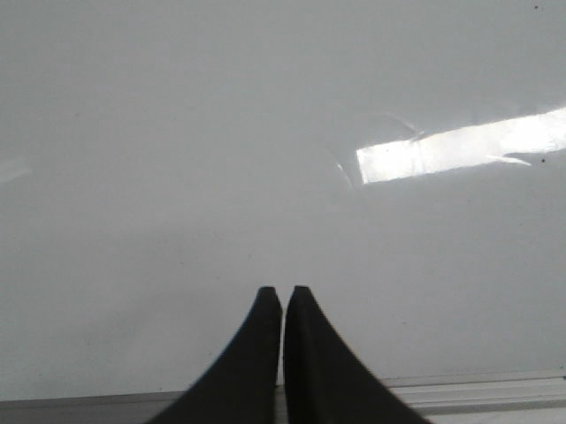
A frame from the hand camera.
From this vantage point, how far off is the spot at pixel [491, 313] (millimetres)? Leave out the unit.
154
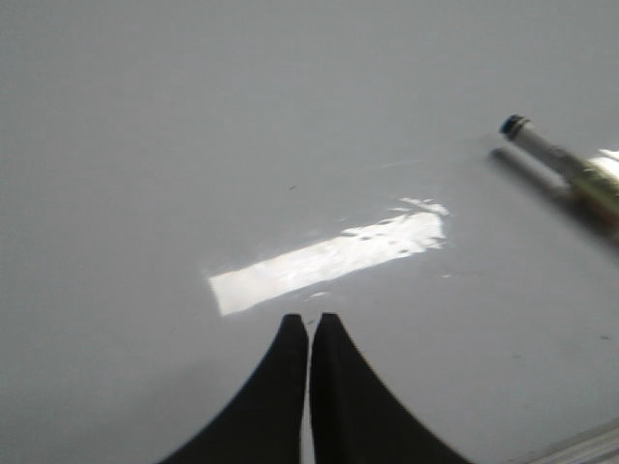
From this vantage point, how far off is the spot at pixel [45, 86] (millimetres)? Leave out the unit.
254
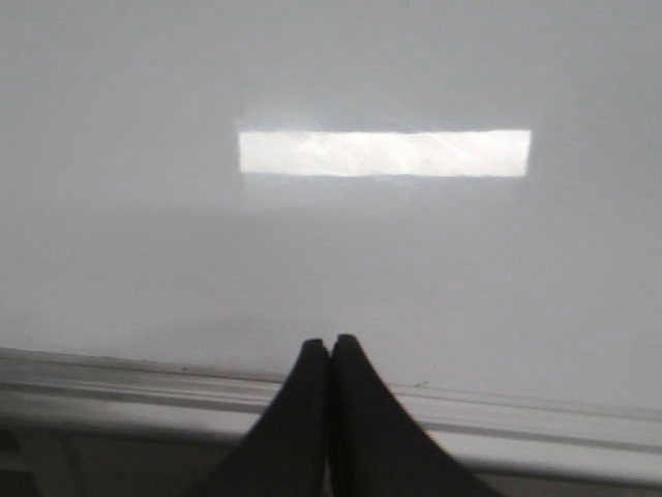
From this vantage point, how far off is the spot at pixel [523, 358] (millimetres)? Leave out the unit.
182
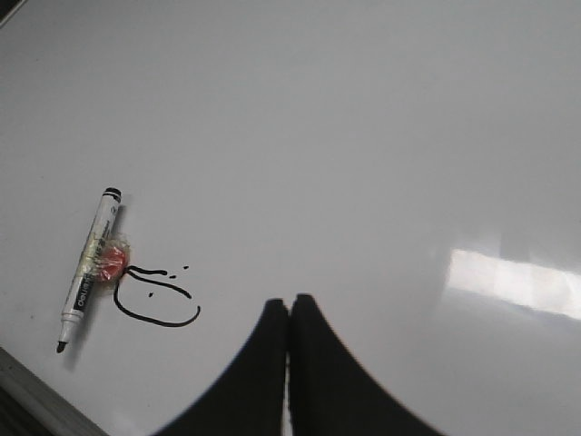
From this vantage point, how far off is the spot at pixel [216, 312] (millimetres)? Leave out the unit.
312
